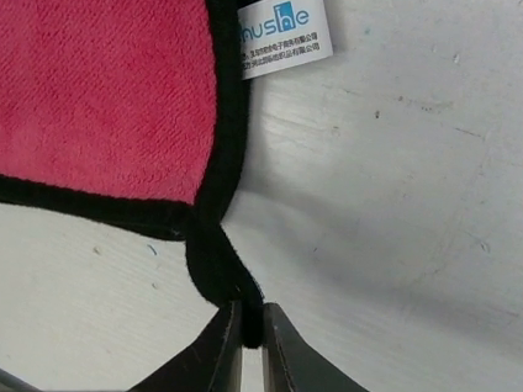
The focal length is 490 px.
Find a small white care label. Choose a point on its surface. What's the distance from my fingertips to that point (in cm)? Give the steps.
Where the fingertips would meet: pixel (250, 313), depth ~ 14.9 cm
Small white care label: pixel (285, 32), depth ~ 14.9 cm
Ahead = object depth - fingertip depth = 14.9 - 14.9 = 0.0 cm
Right of the fingertips ~ 1.1 cm
Down from the fingertips ~ -8.7 cm
Straight-line distance = sqrt(ahead**2 + right**2 + down**2) = sqrt(0.0**2 + 1.1**2 + (-8.7)**2) = 8.8 cm
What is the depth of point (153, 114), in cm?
17.1
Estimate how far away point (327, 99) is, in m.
0.15
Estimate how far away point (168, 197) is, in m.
0.18
